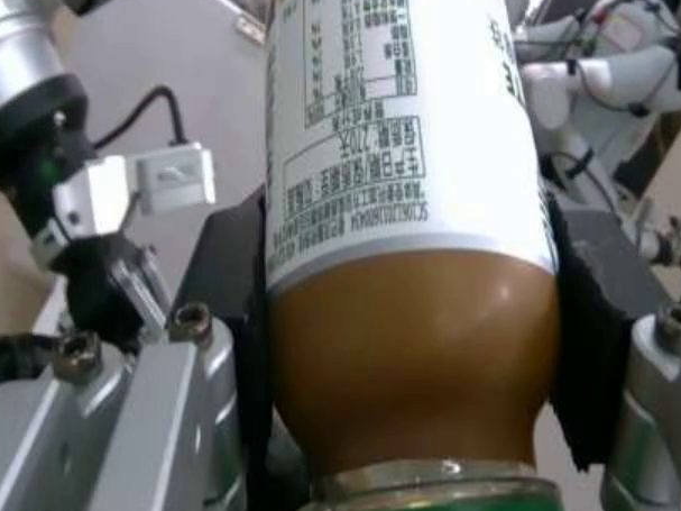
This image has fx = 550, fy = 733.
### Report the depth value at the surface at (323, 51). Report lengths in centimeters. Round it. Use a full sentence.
The camera's distance to the surface at (323, 51) comes out to 10 centimeters.

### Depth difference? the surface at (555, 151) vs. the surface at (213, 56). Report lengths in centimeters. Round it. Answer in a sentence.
Compared with the surface at (213, 56), the surface at (555, 151) is farther from the lens by 51 centimeters.

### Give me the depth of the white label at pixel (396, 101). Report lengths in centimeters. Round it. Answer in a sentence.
The distance between the lens and the white label at pixel (396, 101) is 10 centimeters.

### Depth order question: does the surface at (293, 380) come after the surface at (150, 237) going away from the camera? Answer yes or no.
No

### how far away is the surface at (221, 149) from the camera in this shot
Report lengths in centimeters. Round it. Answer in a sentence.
Seen from the camera, the surface at (221, 149) lies at a depth of 77 centimeters.

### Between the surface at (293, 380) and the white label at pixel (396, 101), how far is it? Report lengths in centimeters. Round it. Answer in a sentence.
A string stretched from the white label at pixel (396, 101) to the surface at (293, 380) would measure 4 centimeters.

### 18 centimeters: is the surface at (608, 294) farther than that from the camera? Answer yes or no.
No

